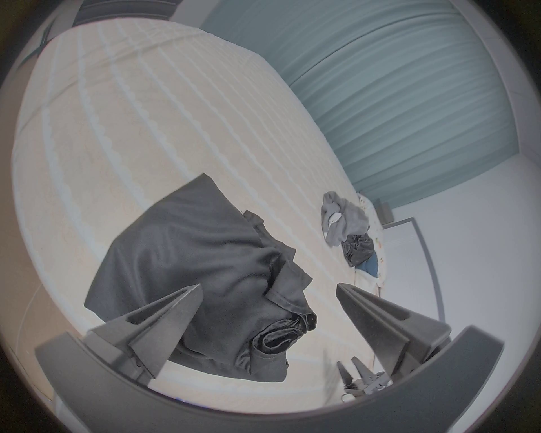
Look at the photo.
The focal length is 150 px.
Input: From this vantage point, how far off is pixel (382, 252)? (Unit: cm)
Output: Roughly 79 centimetres.
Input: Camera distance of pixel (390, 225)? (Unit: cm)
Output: Roughly 119 centimetres.
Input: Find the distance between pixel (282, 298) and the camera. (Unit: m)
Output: Roughly 0.19 metres.
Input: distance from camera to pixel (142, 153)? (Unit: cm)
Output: Roughly 15 centimetres.
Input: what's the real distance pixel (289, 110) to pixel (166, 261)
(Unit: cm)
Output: Roughly 81 centimetres.
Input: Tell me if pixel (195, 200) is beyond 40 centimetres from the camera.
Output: No.
